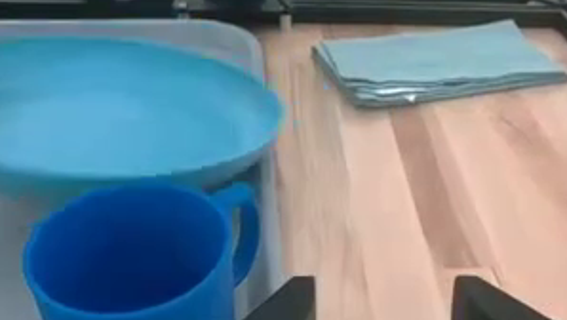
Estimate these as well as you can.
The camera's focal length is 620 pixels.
As for the point at (168, 101) and the point at (40, 301), the farther away is the point at (168, 101).
In this image, the depth of the point at (507, 128) is roughly 52.0cm.
The range from the camera to the point at (316, 122) is 52.3cm.
From the point at (40, 301) to the point at (375, 218) it is 24.2cm.
Seen from the camera, the point at (505, 56) lies at a depth of 60.9cm.
Measured from the camera, the point at (375, 218) is 42.5cm away.
